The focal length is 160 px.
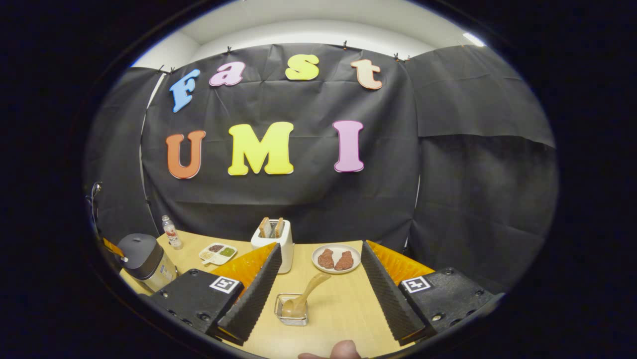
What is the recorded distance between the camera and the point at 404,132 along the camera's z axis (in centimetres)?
84.3

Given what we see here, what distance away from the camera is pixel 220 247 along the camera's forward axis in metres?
0.60

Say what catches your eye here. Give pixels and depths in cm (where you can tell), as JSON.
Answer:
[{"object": "wooden spoon", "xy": [303, 296], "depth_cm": 28.3}, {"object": "chopstick holder", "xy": [291, 311]}]

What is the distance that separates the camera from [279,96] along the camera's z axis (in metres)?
0.77

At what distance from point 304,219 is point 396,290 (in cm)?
81.1

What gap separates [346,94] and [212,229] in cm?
121.4

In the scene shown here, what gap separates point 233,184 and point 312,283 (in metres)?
0.70

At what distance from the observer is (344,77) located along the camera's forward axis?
806 millimetres

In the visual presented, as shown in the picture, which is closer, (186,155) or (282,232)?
(282,232)

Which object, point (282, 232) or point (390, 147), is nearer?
point (282, 232)

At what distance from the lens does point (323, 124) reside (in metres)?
0.82

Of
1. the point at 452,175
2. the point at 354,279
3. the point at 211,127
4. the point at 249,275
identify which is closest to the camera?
the point at 249,275

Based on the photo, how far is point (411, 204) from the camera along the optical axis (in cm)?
87.3

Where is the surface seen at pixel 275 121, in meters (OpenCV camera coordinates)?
(-0.238, -0.369, 0.790)

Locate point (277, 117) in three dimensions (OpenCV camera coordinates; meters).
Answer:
(-0.226, -0.399, 0.788)

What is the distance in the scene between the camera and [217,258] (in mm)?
510

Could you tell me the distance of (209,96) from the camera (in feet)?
2.09

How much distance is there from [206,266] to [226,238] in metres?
0.35
